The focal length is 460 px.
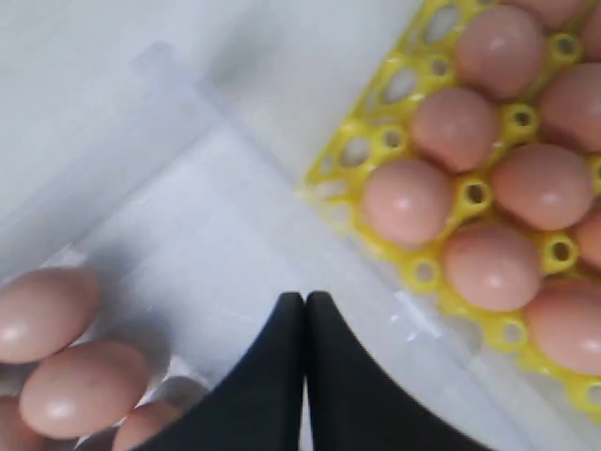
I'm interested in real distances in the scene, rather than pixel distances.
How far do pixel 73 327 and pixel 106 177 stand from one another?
0.245 ft

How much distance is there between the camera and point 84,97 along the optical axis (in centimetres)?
28.0

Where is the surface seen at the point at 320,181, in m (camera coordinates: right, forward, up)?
(0.012, 0.247, 0.012)

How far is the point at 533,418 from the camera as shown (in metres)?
0.261

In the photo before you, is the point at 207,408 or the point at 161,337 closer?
the point at 207,408

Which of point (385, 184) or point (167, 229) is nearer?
point (385, 184)

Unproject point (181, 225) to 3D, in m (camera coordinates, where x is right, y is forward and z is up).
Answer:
(-0.068, 0.268, -0.012)

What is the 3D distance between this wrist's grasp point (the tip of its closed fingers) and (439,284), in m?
0.129

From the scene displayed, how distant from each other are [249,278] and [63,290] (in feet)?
0.308

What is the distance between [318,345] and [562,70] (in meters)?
0.213

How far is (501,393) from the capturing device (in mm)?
262

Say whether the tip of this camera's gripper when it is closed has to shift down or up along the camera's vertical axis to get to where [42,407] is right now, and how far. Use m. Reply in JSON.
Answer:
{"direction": "down", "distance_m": 0.057}

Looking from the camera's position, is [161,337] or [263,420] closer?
[263,420]

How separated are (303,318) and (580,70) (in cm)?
20.4

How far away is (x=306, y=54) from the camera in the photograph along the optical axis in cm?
28.7

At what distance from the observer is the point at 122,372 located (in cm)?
22.1

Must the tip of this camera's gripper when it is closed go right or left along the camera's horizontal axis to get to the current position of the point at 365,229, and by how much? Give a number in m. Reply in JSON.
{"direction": "right", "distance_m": 0.033}

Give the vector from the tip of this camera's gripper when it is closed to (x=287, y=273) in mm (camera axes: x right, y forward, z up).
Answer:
(-8, 146, -8)

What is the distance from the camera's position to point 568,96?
223 mm

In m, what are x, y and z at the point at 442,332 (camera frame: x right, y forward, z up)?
(0.075, 0.243, -0.067)

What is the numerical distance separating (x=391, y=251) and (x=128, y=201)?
15.2cm

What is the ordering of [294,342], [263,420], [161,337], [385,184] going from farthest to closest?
[161,337] > [385,184] > [294,342] > [263,420]

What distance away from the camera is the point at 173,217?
268 millimetres

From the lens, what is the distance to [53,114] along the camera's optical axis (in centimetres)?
27.8

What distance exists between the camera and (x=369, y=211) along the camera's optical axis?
22.5cm

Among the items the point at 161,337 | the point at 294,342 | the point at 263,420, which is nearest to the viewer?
the point at 263,420

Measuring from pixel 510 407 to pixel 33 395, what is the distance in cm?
24.4
